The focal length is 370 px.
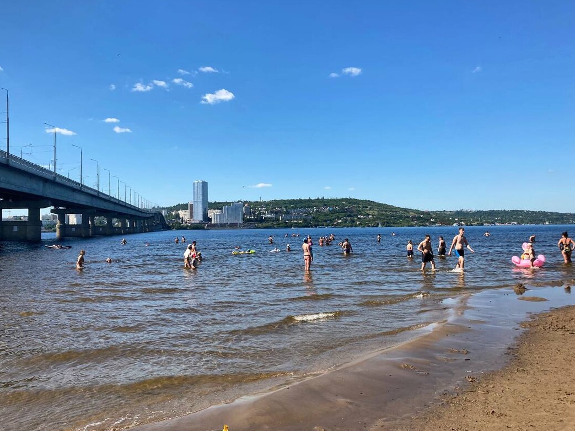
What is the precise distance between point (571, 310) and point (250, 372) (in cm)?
972

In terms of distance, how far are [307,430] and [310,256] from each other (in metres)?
18.9

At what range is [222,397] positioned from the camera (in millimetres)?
5829

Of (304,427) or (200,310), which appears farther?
(200,310)

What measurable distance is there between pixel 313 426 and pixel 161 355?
4.60 metres

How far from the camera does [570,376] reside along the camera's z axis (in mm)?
5927

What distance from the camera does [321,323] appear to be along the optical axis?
10.5 metres

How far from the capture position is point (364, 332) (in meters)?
9.55

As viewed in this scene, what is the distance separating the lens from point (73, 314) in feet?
39.6

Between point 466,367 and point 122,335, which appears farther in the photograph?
point 122,335

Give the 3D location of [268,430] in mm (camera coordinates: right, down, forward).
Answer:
(-226, 2560, 4471)

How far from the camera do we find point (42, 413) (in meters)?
5.50

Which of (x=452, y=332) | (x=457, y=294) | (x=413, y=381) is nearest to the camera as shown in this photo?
(x=413, y=381)

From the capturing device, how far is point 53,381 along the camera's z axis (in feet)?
22.1

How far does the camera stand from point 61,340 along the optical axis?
30.3 feet

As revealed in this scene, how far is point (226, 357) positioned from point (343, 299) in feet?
23.5

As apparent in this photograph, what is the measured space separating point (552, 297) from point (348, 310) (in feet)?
24.2

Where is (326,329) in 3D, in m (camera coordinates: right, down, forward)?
(1.03, 3.02, 9.87)

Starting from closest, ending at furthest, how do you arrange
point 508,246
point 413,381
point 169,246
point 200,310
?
1. point 413,381
2. point 200,310
3. point 508,246
4. point 169,246

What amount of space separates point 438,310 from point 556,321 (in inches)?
121

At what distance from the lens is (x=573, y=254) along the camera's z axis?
32720mm

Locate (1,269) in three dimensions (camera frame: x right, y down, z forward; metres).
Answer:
(-20.18, 3.82, 25.76)

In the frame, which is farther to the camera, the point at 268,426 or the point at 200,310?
the point at 200,310
